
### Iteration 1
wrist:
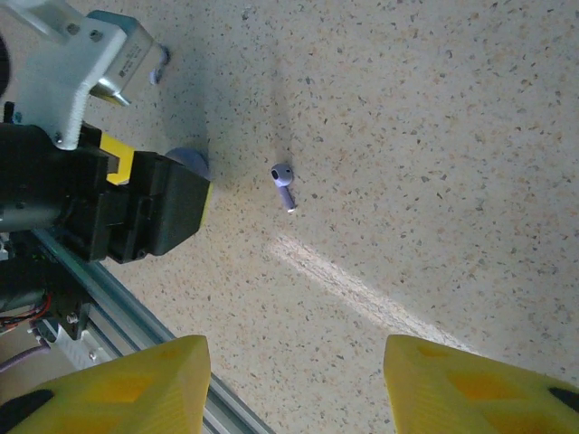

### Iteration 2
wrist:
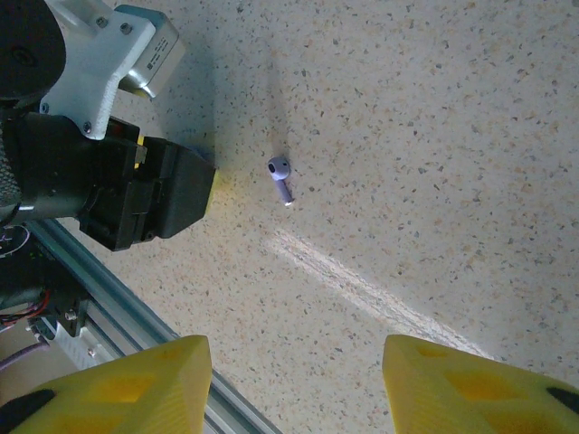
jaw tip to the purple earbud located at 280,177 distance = 6.2 inches
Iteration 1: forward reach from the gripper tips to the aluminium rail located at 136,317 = 8.7 inches
